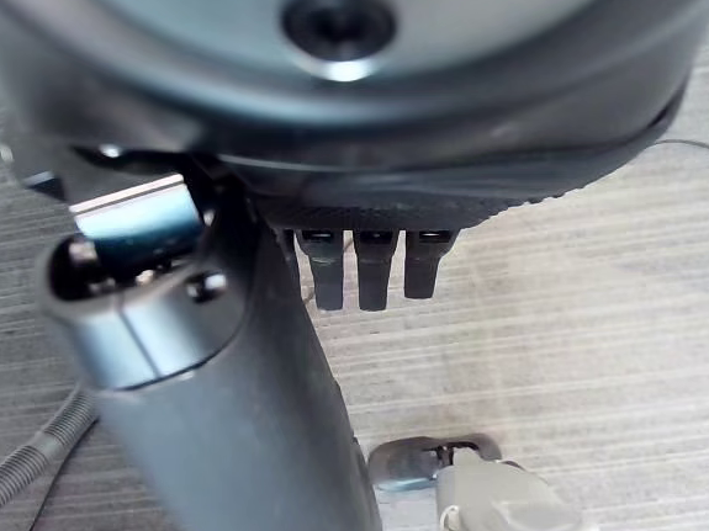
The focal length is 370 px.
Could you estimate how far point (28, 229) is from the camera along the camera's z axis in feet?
2.469

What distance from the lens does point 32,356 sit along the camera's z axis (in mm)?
661

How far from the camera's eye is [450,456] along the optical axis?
0.530 metres

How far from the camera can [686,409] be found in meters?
0.536

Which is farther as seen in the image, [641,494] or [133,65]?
[641,494]

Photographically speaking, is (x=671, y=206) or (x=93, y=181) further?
(x=671, y=206)

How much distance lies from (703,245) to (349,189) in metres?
0.790

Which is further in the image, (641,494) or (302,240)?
(641,494)

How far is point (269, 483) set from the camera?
67 millimetres

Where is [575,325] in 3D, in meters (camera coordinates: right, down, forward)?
(0.347, 0.096, 0.586)

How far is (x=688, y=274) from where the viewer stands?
0.598 metres

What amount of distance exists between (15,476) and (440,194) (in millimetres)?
728

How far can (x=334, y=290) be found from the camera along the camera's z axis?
0.160 metres

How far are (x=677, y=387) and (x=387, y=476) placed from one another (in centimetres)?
44.7

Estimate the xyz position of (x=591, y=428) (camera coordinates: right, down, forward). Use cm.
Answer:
(34.6, 23.8, 53.9)

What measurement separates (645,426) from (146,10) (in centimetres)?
71.2

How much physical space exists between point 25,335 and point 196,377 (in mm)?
860

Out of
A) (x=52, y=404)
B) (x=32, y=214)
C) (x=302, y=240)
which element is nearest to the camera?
(x=302, y=240)

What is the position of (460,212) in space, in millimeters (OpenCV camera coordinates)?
(21, -10, 74)

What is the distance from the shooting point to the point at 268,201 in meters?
0.071

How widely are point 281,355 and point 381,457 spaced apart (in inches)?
21.95

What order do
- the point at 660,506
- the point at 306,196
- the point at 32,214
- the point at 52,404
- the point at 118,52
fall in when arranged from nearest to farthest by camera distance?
the point at 118,52, the point at 306,196, the point at 660,506, the point at 52,404, the point at 32,214

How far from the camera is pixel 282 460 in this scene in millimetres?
67
